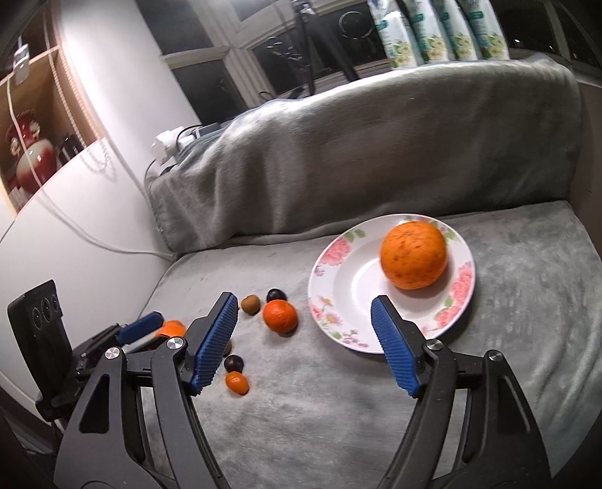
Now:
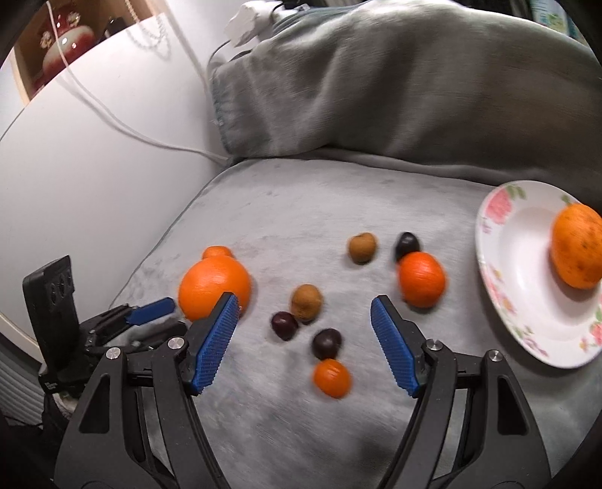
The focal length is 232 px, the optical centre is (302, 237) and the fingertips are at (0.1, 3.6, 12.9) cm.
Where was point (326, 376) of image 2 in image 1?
[231, 380]
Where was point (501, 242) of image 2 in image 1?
[338, 277]
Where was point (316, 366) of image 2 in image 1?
[226, 376]
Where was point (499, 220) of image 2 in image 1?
[336, 262]
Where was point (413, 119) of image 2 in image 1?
[278, 205]
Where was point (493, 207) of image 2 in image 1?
[329, 254]
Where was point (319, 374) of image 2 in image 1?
[228, 380]
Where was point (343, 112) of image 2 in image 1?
[234, 213]
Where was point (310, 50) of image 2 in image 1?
[201, 175]
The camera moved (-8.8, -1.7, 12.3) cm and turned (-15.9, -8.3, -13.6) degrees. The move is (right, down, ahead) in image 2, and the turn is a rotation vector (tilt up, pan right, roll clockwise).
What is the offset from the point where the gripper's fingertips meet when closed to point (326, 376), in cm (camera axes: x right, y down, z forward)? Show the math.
In image 1: (231, 380)
Lens distortion: too large to triangulate
Depth by eye ≈ 13.1 cm
Right of the camera ≈ 1.6 cm
Down from the camera ≈ 9.1 cm
From the fingertips = (right, down, depth) - fingertips = (1.6, 9.1, 13.1) - (0.1, 3.6, 12.9) = (1.5, 5.5, 0.2) cm
Is that point where the fingertips would close? no
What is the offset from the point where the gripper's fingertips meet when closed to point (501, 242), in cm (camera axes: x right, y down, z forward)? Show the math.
In image 1: (338, 277)
Lens distortion: too large to triangulate
Depth by eye ≈ 14.0 cm
Right of the camera ≈ 16.6 cm
Down from the camera ≈ 0.4 cm
From the fingertips = (right, down, depth) - fingertips = (16.6, 0.4, 14.0) - (0.1, 3.6, 12.9) = (16.5, -3.2, 1.1) cm
Is that point where the fingertips would close? no
